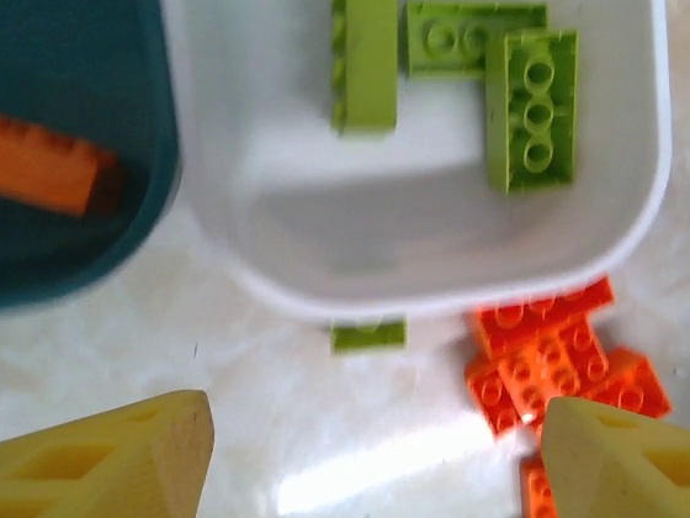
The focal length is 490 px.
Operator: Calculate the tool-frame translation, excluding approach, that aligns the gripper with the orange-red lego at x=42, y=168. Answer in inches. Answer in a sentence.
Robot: Pointing the fingers straight at the orange-red lego at x=42, y=168 calls for a shift of 5 in left and 1 in up.
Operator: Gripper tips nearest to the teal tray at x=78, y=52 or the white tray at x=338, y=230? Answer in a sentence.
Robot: Weighing the teal tray at x=78, y=52 against the white tray at x=338, y=230, the one closer to the hand is the white tray.
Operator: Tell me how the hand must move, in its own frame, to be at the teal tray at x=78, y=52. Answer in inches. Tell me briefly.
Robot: Shift 5 in left, 2 in up and 5 in forward.
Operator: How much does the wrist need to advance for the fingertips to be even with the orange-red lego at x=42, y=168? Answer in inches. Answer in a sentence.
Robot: The approach-axis offset between the TCP and the orange-red lego at x=42, y=168 is 4 in.
